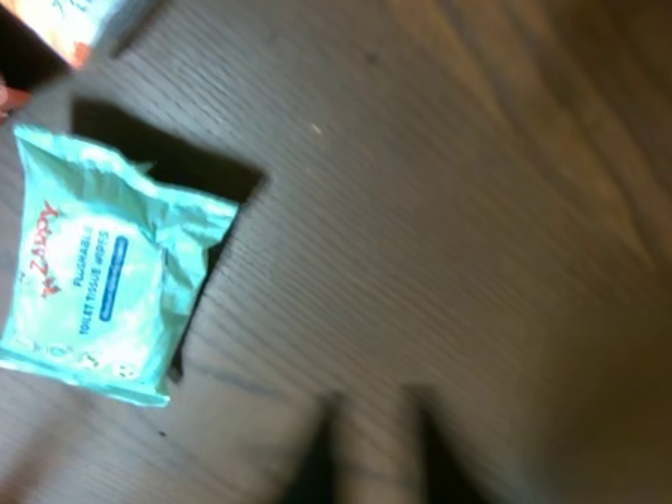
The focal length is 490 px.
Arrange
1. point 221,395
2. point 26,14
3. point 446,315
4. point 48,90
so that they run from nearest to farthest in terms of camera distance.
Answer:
point 26,14, point 48,90, point 446,315, point 221,395

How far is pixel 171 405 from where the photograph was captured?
0.276 m

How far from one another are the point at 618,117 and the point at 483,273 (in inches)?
3.42

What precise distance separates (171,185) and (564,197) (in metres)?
0.171

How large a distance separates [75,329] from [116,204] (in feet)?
0.210

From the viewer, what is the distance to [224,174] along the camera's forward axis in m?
0.213

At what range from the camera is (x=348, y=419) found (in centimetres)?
27.3

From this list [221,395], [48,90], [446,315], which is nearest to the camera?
[48,90]

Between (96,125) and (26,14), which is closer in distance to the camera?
(26,14)

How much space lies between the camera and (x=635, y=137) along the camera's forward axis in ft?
0.627

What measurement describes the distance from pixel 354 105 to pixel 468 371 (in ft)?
0.485

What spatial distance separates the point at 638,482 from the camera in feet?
0.922

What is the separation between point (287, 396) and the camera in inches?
10.56

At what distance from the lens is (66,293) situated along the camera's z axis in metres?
0.213

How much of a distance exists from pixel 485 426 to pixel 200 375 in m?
0.159

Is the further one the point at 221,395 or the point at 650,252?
the point at 221,395

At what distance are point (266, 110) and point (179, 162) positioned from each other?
1.77 inches

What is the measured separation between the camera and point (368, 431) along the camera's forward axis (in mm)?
275

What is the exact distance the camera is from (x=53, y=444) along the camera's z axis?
29.7 centimetres

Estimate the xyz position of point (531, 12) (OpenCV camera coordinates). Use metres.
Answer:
(0.073, -0.089, 0.174)

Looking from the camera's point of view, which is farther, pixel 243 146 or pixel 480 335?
pixel 480 335

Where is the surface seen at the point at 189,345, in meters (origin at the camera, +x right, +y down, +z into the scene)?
(-0.075, 0.048, 0.256)

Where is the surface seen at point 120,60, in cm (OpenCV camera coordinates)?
(-8.4, -7.5, 19.5)
